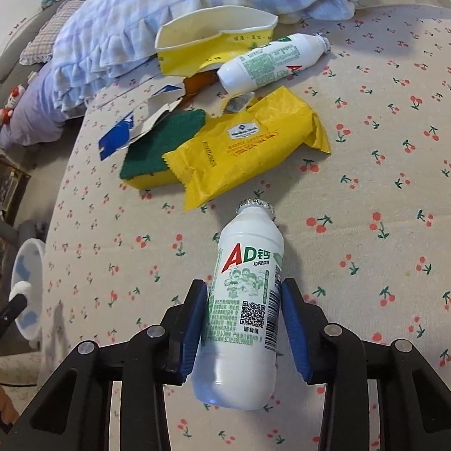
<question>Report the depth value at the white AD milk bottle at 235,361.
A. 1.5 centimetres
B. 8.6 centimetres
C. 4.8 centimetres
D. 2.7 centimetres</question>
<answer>B</answer>
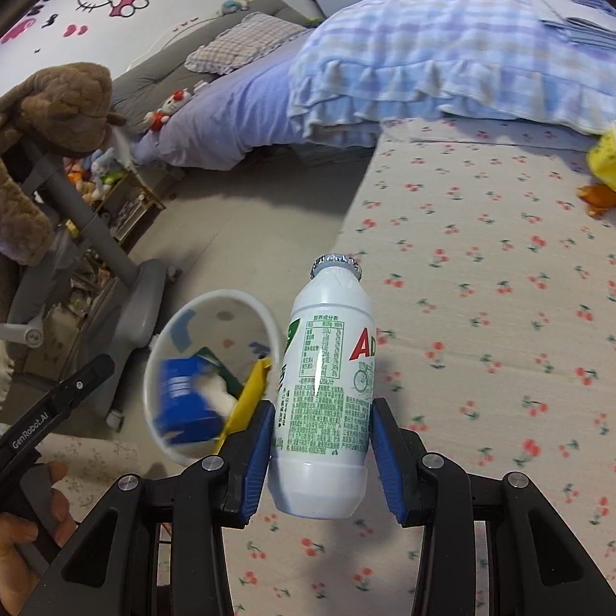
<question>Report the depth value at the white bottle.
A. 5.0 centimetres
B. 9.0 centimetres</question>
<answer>B</answer>
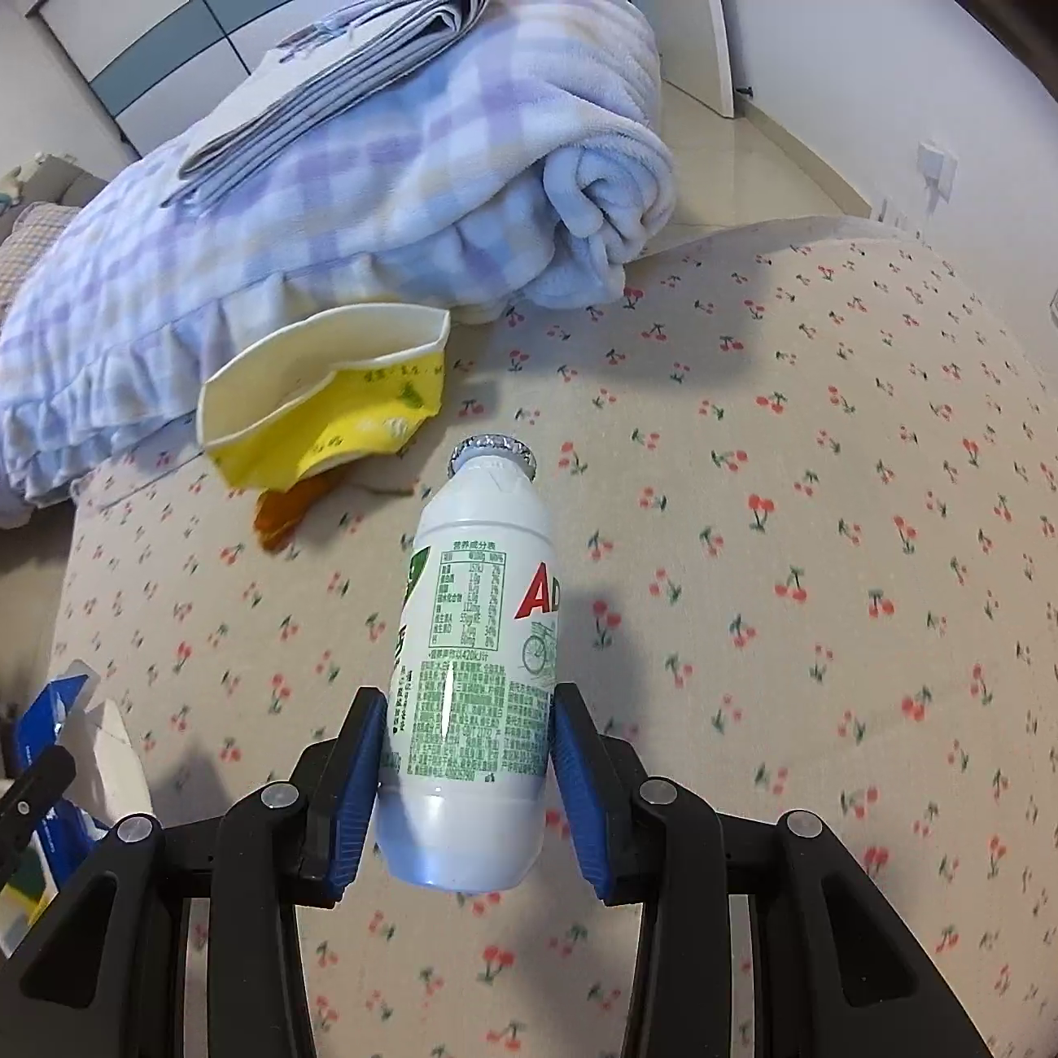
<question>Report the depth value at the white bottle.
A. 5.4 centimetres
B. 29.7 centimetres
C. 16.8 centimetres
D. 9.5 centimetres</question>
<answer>D</answer>
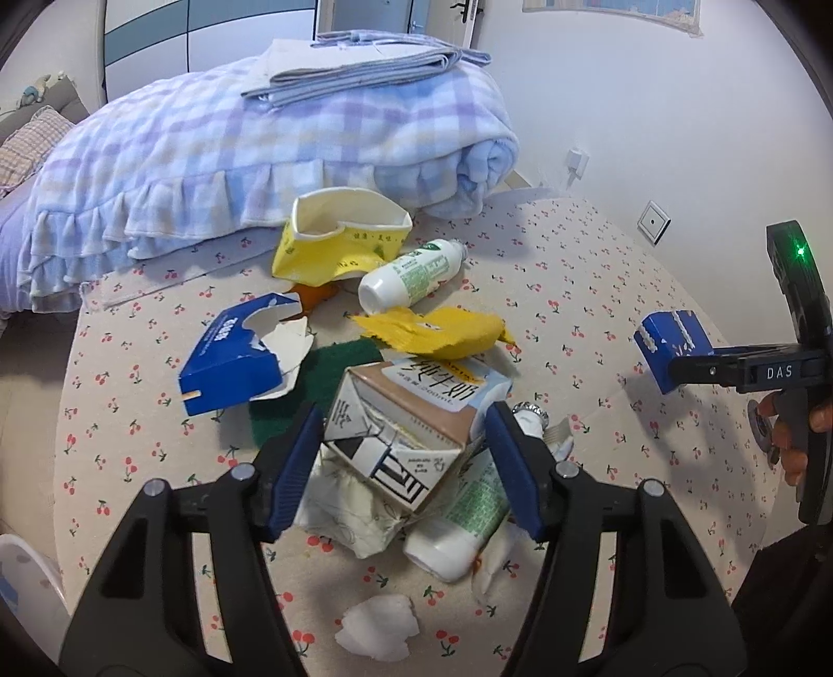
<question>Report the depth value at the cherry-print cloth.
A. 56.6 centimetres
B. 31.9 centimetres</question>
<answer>B</answer>
